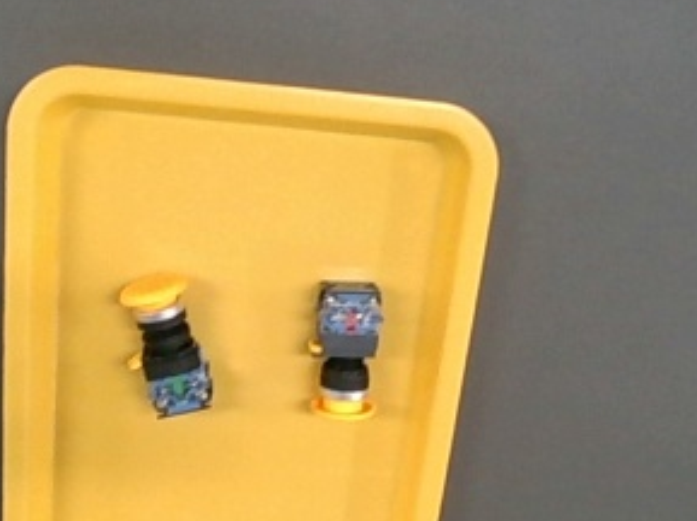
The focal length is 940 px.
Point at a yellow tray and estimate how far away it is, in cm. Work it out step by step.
Location: (249, 510)
Edge pixels: (5, 333), (461, 379)
Apparent span = √((461 - 5)² + (379 - 333)²) = 458 px
Real span ≈ 26.6 cm
Depth = focal length × real span / apparent span = 940 × 26.6 / 458 = 54.6 cm
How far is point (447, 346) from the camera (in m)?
0.545
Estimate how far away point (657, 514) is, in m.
0.610
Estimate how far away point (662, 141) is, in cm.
53.5
